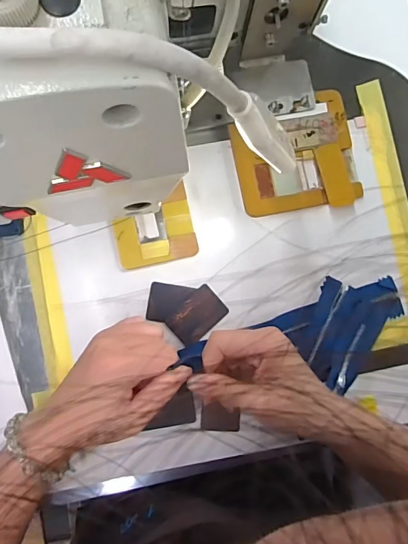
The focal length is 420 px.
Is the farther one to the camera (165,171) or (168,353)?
(168,353)

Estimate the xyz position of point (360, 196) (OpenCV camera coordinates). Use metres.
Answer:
(0.149, -0.072, 0.405)

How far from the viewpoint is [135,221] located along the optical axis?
38.5 centimetres

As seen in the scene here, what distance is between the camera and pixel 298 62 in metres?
0.406

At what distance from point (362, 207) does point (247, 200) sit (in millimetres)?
113

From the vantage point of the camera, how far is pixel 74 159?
174mm

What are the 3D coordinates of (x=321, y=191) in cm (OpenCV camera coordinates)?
(11.0, -7.6, 39.9)

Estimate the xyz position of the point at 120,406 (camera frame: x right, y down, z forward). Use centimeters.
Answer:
(-5.8, 9.3, 29.4)

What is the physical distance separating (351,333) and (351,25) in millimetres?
304

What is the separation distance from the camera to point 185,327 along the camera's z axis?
379 millimetres

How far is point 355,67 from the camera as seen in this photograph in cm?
41.9

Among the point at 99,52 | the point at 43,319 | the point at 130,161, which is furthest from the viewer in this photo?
the point at 43,319

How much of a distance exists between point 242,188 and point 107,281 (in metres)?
0.152

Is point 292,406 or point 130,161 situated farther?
point 292,406

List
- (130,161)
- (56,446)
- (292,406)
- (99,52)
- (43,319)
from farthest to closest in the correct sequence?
1. (43,319)
2. (292,406)
3. (56,446)
4. (130,161)
5. (99,52)

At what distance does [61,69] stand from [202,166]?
0.895 feet

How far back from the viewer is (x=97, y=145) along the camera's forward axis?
0.173 metres

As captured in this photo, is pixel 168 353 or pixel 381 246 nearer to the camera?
pixel 168 353

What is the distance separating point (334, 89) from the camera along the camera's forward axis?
16.13 inches

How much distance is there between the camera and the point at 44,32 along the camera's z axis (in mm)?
122

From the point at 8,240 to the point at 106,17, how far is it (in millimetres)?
287

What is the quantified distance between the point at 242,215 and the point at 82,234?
0.149 meters

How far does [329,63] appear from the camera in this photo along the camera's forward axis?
41.6 cm
